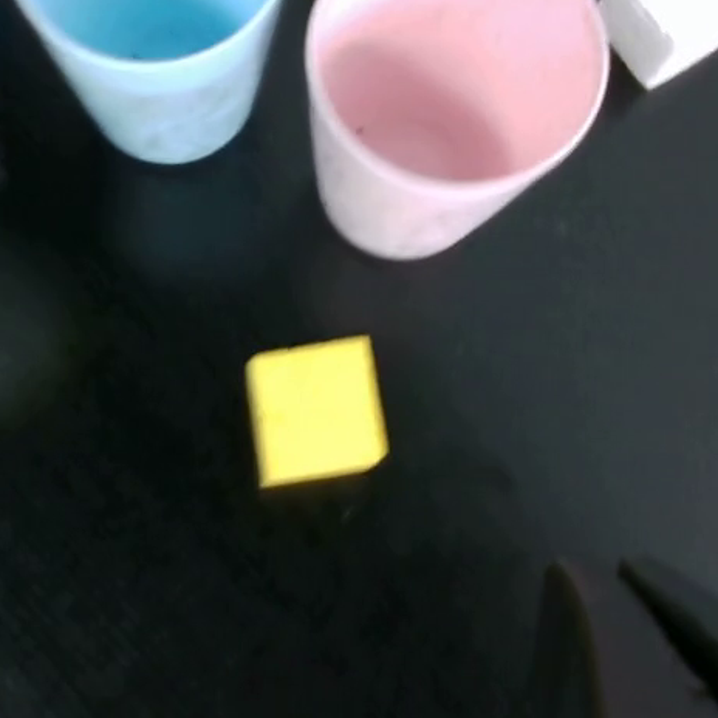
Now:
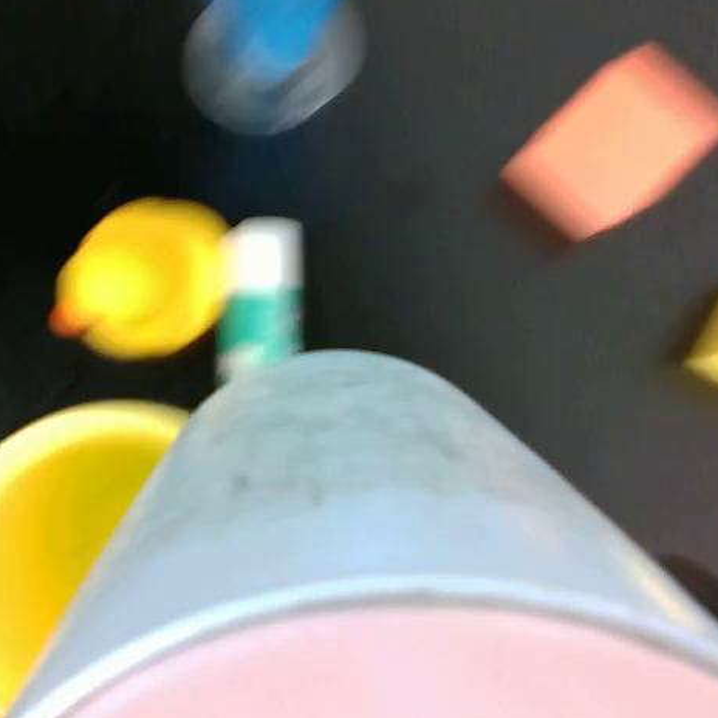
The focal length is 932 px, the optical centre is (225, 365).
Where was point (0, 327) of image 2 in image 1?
out of view
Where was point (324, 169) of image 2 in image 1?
out of view
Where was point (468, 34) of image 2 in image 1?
out of view
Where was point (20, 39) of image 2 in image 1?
out of view
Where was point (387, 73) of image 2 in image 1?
out of view
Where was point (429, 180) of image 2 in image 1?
out of view
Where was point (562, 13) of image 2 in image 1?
out of view
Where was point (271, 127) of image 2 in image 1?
out of view
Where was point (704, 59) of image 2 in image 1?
out of view
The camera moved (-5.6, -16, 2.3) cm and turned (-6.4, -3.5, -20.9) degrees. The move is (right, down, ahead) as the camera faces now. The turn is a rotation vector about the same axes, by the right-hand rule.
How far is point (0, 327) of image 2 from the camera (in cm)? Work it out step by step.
In image 1: out of view, so can't triangulate
Estimated depth ≈ 27.9 cm
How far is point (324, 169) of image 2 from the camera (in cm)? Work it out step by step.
In image 1: out of view, so can't triangulate
Estimated depth ≈ 28.3 cm
